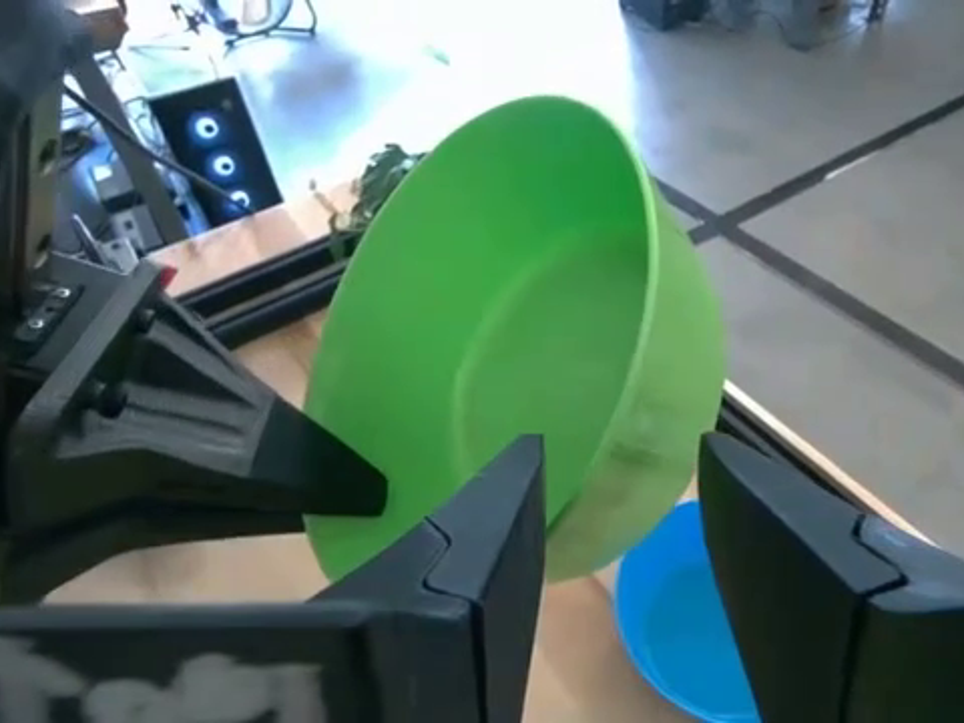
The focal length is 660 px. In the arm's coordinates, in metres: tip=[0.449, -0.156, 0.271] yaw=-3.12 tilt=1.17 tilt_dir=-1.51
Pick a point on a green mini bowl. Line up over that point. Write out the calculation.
Green mini bowl: at (523, 322)
Where the gripper would land: (641, 477)
Error right in the picture ≈ -0.031 m
Error up in the picture ≈ 0.086 m
Picture right, in the arm's axes = (cos(yaw), sin(yaw)) = (cos(-3.12), sin(-3.12)) = (-1.000, -0.022)
Picture up, in the arm's axes = (-sin(yaw), cos(yaw)) = (0.022, -1.000)
Move = error right × picture right + error up × picture up = -0.031 × (-1.000, -0.022) + 0.086 × (0.022, -1.000) = (0.033, -0.085) m
Target = tip + move = (0.449, -0.156) + (0.033, -0.085) = (0.482, -0.241) m
Distance to move = √(0.033² + (-0.085)²) = 0.091 m
Lined up to begin with (within 0.02 m)? 0.091 ≥ 0.02, so no
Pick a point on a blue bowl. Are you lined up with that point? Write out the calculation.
Blue bowl: at (673, 629)
Where the gripper would land: (641, 477)
Error right in the picture ≈ 0.019 m
Error up in the picture ≈ 0.095 m, ignoring height (the point only appears below the landing spot because of the viewpoint)
Picture right, in the arm's axes = (cos(yaw), sin(yaw)) = (cos(-3.12), sin(-3.12)) = (-1.000, -0.022)
Picture up, in the arm's axes = (-sin(yaw), cos(yaw)) = (0.022, -1.000)
Move = error right × picture right + error up × picture up = 0.019 × (-1.000, -0.022) + 0.095 × (0.022, -1.000) = (-0.017, -0.095) m
Target = tip + move = (0.449, -0.156) + (-0.017, -0.095) = (0.432, -0.251) m
Distance to move = √((-0.017)² + (-0.095)²) = 0.097 m
Lined up (within 0.02 m)? 0.097 ≥ 0.02, so no
